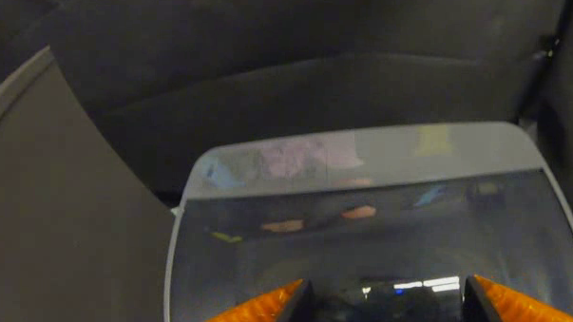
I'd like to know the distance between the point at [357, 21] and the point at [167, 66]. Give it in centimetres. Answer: 38.7 cm
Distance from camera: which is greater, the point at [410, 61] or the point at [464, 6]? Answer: The point at [410, 61] is farther.
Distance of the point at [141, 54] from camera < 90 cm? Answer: Yep.
